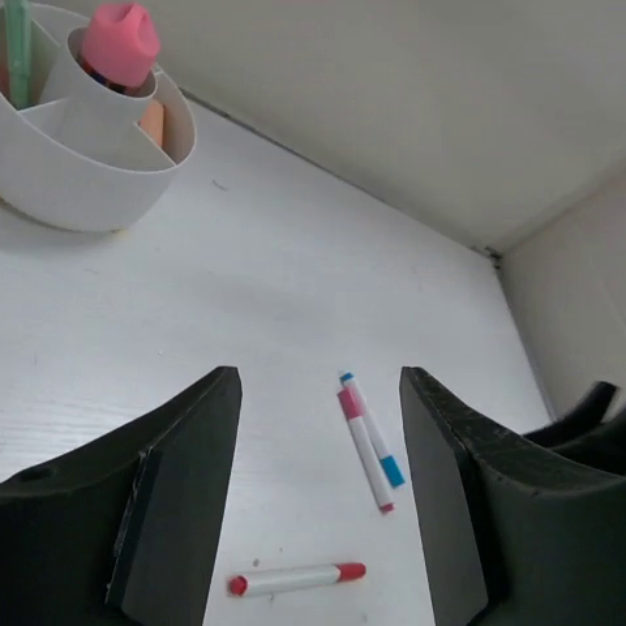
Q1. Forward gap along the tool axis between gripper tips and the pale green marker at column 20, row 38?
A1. about 10.9 inches

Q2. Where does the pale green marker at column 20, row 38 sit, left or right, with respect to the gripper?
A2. left

